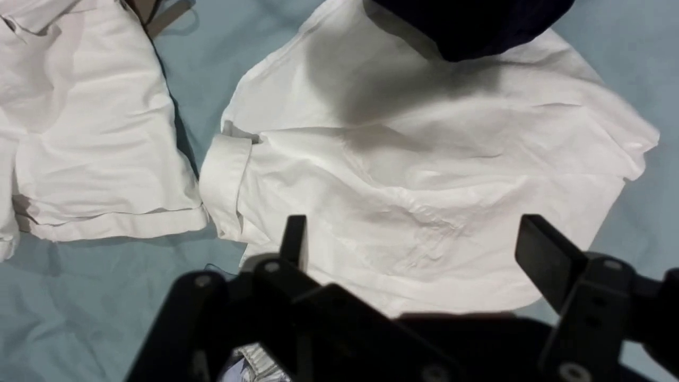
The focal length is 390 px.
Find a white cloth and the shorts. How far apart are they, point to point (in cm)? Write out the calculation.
White cloth: at (424, 158), depth ≈ 34.8 cm
Shorts: at (101, 122), depth ≈ 42.0 cm
Difference in the image plane ≈ 33.6 cm
Depth difference = 42.0 − 34.8 = 7.2 cm
Total distance = √(difference in the image plane² + depth difference²) = √(33.6² + 7.2²) = 34.4 cm
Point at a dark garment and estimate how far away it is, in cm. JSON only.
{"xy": [478, 24], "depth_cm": 32.9}
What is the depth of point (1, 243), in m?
0.45
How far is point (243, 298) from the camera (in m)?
0.11
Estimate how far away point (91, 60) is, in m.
0.39
